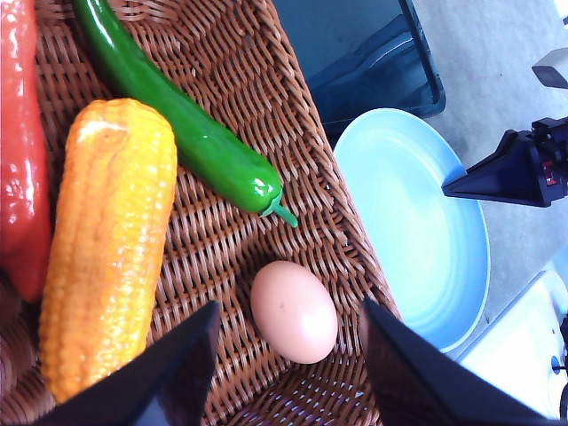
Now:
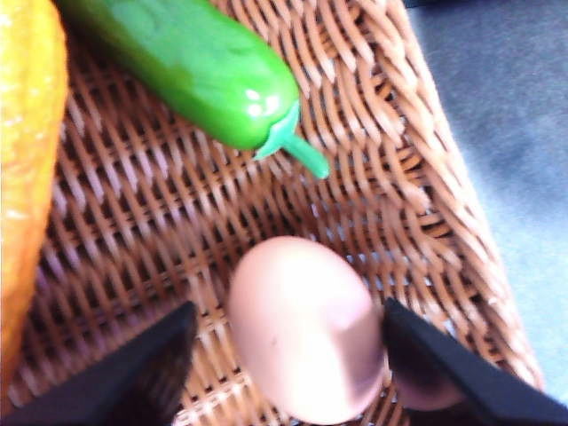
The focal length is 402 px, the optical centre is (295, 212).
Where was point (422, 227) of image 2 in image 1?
[344, 252]
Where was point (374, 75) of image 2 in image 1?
[318, 177]
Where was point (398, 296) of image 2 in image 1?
[333, 293]
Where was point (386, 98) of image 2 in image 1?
[324, 188]
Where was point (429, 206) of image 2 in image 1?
[347, 241]
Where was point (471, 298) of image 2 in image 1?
[370, 288]
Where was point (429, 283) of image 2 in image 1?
[349, 283]
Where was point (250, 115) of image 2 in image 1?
[260, 195]
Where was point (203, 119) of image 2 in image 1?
[236, 196]
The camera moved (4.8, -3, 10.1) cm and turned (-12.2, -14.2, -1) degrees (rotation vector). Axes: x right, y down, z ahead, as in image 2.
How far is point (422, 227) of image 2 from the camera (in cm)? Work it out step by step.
Match in image 1: (344, 252)
Lens distortion: small
Corrected for the turn = (344, 252) rotated by (12.2, 14.2, 1) degrees = (451, 167)
Shift in y = 167 − 227 = -60 px
Pixels from centre = 167 − 212 = -45 px
Depth = (focal length × move down − pixels from centre × move ahead) ÷ shift = (402 × (-3) − (-45) × 10.1) ÷ (-60) = (-1206 − (-454.5)) ÷ (-60) = -751.5 ÷ (-60) = 12.5 cm
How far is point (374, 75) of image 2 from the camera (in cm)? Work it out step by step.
Match in image 1: (318, 177)
Lens distortion: small
Corrected for the turn = (318, 177) rotated by (12.2, 14.2, 1) degrees = (427, 85)
Shift in x = 427 − 374 = 53 px
Pixels from centre = 427 − 295 = 132 px
Depth = (focal length × move right − pixels from centre × move ahead) ÷ shift = (402 × 4.8 − 132 × 10.1) ÷ 53 = (1929.6 − 1333.2) ÷ 53 = 596.4 ÷ 53 = 11.3 cm
